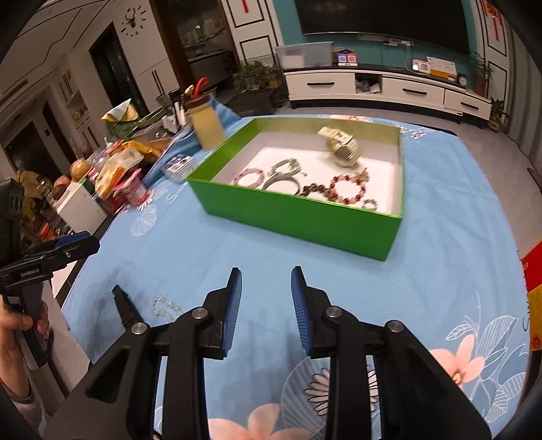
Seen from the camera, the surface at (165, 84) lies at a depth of 2.09 metres.
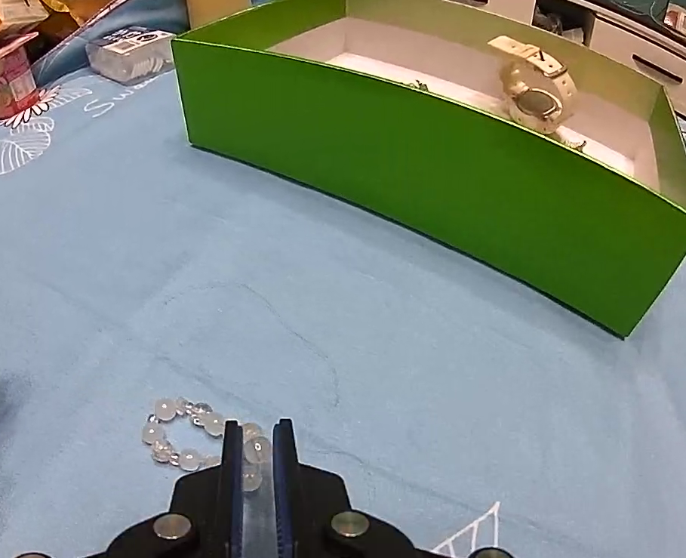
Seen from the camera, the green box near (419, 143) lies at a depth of 0.19 metres.
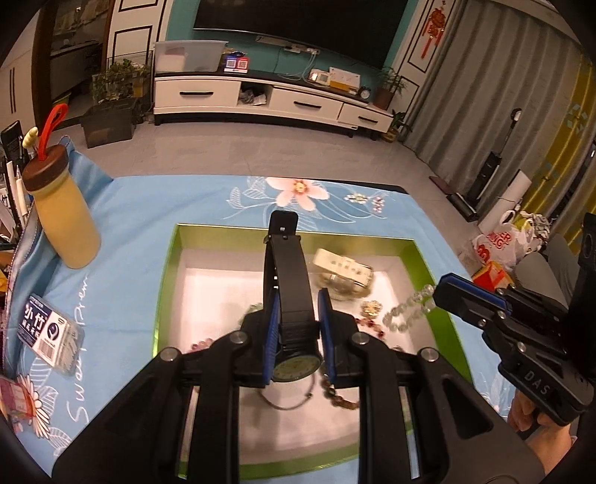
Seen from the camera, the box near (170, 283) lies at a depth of 0.16 metres.
